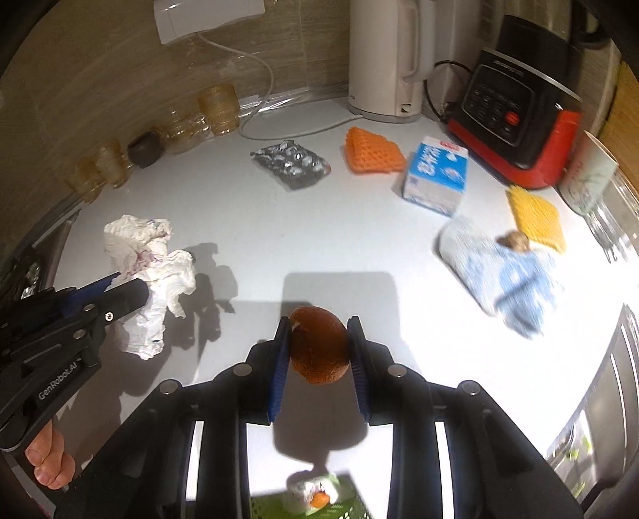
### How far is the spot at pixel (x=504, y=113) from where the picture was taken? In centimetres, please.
22.6cm

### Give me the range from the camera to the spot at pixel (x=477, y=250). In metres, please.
0.197m

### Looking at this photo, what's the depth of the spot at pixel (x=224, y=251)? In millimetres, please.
243mm

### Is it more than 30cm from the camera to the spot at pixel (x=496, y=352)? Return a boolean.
false

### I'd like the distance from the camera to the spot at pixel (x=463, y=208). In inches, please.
10.0in

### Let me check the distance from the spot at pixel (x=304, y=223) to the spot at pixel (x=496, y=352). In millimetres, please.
226mm

